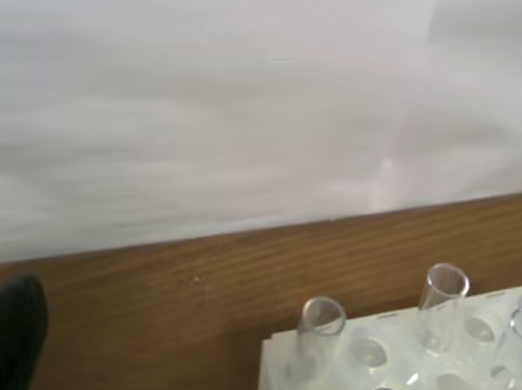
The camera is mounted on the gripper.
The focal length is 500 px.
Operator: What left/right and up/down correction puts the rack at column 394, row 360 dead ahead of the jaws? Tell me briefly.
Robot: Jog 4.2cm to the right and 10.9cm down.
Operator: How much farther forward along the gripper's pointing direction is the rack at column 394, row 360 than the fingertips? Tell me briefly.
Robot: 7.5cm from the fingertips.
